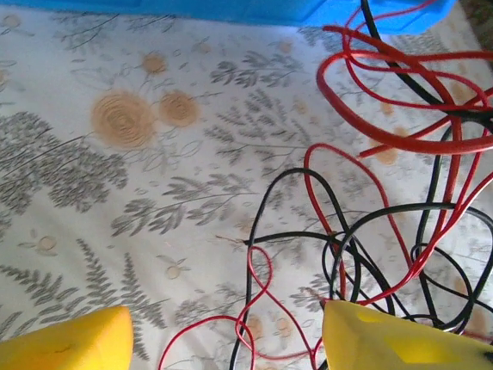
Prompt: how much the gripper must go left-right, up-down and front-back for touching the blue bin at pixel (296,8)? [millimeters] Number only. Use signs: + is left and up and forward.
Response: [-59, +93, +244]

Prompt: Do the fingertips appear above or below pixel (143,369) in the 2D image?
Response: above

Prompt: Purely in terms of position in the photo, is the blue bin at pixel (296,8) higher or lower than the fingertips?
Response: higher

